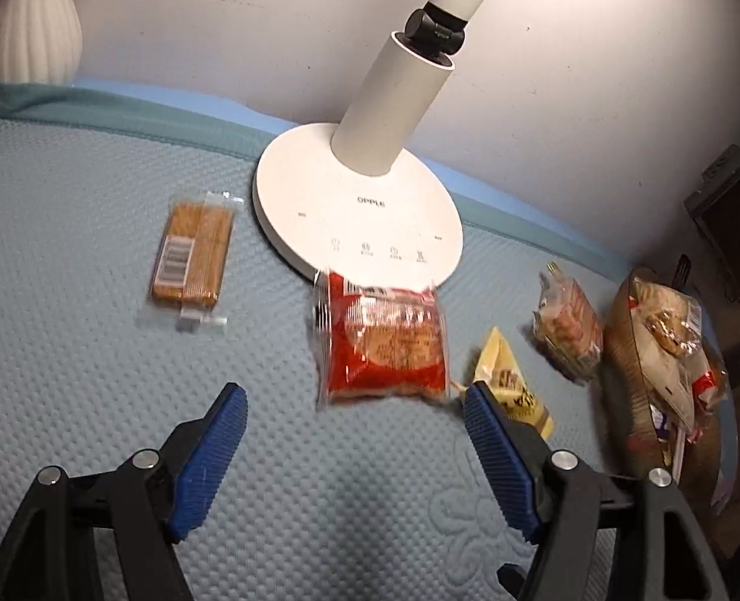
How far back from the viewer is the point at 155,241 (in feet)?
0.577

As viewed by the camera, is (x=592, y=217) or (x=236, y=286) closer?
(x=236, y=286)

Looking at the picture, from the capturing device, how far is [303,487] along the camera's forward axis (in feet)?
0.507

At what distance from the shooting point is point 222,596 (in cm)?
11.2

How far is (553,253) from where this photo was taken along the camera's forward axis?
0.344 meters

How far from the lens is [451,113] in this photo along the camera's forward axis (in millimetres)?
294

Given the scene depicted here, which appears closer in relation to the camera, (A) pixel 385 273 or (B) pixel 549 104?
(A) pixel 385 273

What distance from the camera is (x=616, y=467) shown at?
0.821ft

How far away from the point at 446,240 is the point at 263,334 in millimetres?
145

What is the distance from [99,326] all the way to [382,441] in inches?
6.22

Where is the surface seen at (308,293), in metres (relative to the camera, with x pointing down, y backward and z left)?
(-0.004, -0.205, 0.035)

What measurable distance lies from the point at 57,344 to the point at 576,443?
351mm

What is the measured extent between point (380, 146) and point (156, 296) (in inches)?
6.65

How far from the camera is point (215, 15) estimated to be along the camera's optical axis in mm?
197

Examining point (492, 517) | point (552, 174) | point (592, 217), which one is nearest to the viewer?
point (492, 517)

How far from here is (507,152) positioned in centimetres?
33.1

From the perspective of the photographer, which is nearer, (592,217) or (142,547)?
(142,547)

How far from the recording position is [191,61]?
0.746 ft

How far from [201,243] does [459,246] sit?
17.5 cm

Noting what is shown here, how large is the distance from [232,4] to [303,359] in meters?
0.264

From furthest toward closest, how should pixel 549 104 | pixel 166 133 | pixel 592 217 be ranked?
1. pixel 592 217
2. pixel 549 104
3. pixel 166 133

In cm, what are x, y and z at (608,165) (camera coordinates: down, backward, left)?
(-15.4, -33.4, -27.8)

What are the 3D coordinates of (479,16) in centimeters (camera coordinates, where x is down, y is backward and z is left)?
(-22.1, -21.0, -8.9)
